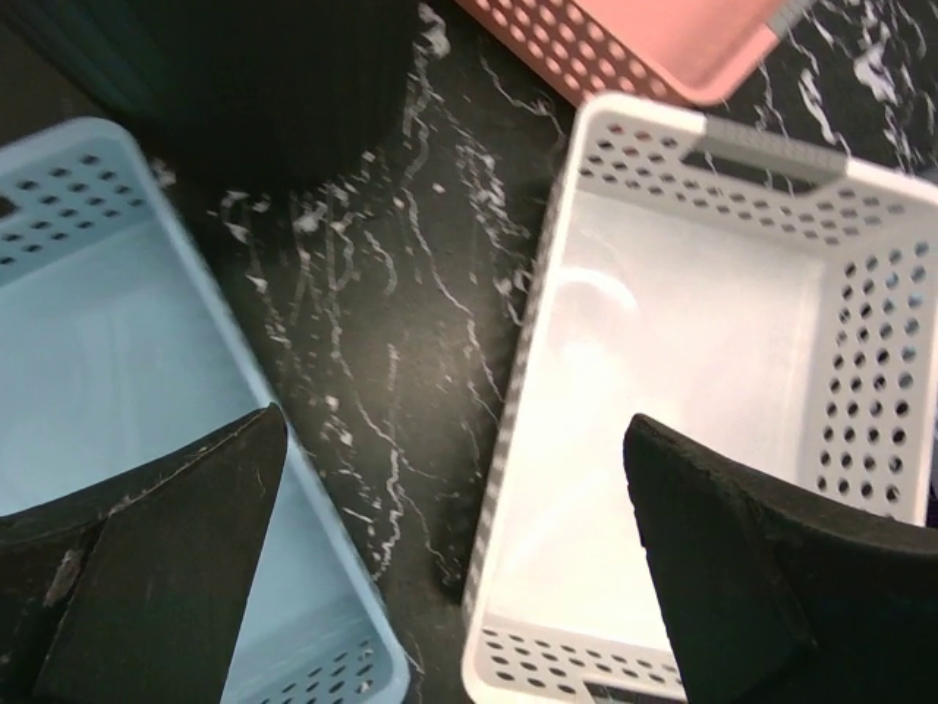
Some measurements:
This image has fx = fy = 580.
- The pink basket at column 679, row 52, relative to the gripper: left side or right side?
= right
- What left-right shift would put the TCP in line with the white basket at column 748, row 314 (cm)? Digits only. Count left as positive.
= -18.7
- Along the approach direction, how far must the gripper still advance to reach the white basket at column 748, row 314 (cm)? Digits only.
= 17.6
- sideways offset the blue basket at column 125, row 355 vs gripper
Use cm. Digits only. Use signs: + is left.
= 18.7
- Report the distance the large container at column 261, row 94 lies ahead of the fingertips along the gripper's heading. Use cm. Digits only.
= 15.0
